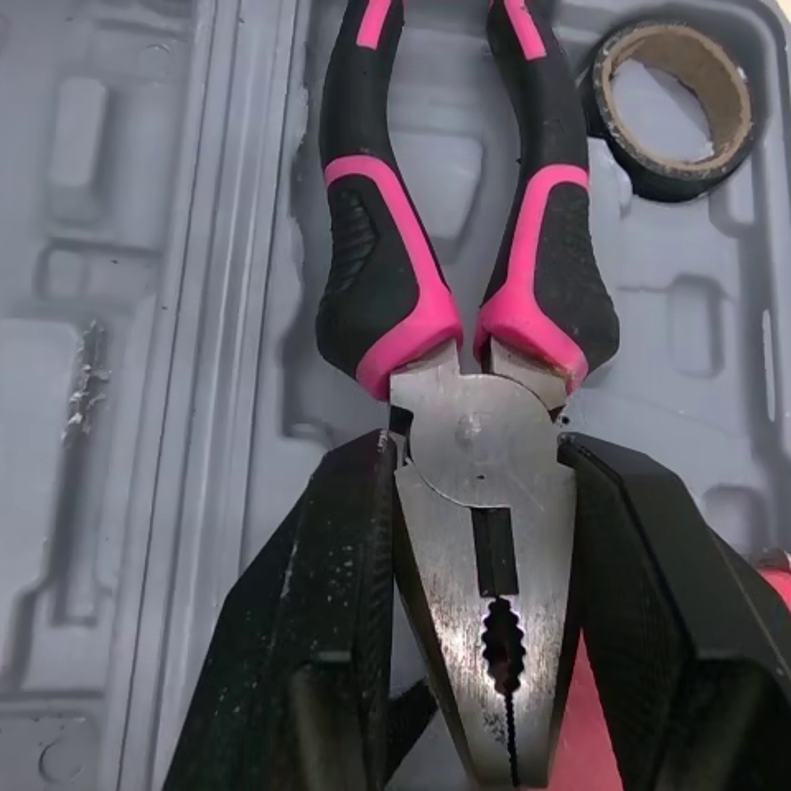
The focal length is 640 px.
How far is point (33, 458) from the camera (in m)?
0.110
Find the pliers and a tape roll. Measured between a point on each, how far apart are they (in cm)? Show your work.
Pliers: at (472, 424), depth ≈ 8.9 cm
Tape roll: at (669, 175), depth ≈ 14.3 cm
Gap in the image plane ≈ 7.2 cm
Depth gap = 14.3 - 8.9 = 5.4 cm
Straight-line distance = √(gap in the image plane² + depth gap²) = √(7.2² + 5.4²) = 9.0 cm
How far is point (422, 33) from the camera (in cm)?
15.2
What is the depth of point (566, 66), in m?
0.124
